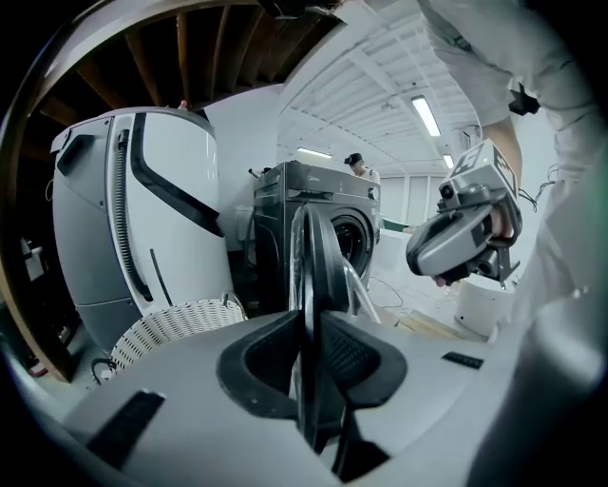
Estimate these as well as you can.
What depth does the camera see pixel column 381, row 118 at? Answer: 2.14 m
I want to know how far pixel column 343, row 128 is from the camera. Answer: 2.81 m
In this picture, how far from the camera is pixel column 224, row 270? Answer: 0.54 m
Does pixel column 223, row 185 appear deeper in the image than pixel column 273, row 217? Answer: yes
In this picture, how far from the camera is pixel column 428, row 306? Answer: 1.32 m
